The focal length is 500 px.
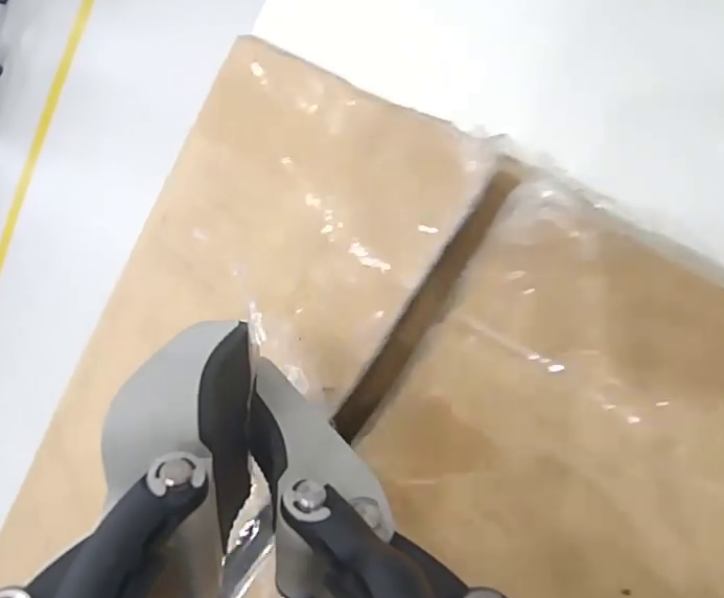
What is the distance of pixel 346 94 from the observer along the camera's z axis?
0.166 meters

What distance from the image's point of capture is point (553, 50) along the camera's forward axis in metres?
0.311

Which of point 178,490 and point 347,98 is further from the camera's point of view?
point 347,98

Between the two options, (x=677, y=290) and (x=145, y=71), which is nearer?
(x=677, y=290)

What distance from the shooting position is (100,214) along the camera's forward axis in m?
1.530

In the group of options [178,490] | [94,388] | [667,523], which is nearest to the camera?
[178,490]

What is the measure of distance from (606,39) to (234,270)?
0.242 metres

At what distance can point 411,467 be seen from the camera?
0.441ft

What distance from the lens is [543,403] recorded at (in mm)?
124

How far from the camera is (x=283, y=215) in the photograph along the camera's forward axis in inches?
6.71

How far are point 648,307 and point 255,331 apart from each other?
0.352 feet

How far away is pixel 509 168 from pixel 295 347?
0.248ft

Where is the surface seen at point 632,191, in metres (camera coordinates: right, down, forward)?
(0.130, -0.051, 0.280)

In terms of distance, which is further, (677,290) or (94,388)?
(94,388)

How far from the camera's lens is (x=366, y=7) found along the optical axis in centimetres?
37.8

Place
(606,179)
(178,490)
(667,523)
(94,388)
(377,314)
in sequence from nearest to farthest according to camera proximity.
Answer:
(178,490) → (667,523) → (377,314) → (94,388) → (606,179)

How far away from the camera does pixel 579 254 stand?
0.410 feet

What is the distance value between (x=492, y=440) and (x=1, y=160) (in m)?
2.490

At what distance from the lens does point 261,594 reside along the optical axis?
0.143 metres

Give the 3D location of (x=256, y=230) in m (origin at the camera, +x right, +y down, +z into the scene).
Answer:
(-0.036, -0.024, 0.176)

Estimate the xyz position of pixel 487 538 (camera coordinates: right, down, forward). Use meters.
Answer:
(0.031, 0.059, 0.125)

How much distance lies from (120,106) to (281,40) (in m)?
1.419

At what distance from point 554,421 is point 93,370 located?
0.566ft
